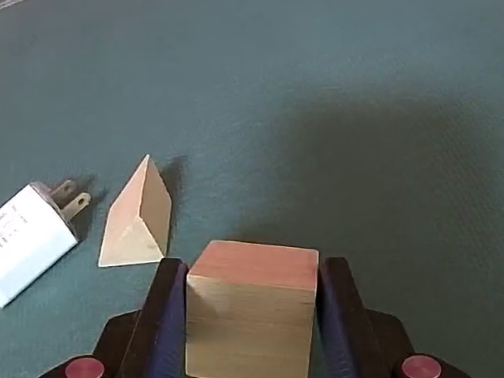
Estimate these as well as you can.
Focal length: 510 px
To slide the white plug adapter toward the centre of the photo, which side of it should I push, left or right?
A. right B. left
B
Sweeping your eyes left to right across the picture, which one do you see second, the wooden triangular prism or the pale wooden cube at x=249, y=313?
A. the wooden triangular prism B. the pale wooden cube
B
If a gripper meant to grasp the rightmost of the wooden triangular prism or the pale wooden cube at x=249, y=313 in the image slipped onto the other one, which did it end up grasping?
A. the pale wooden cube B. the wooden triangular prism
B
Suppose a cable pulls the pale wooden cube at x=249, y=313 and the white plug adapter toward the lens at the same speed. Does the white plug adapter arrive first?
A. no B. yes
A
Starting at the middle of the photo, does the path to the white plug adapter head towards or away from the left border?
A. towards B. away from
A
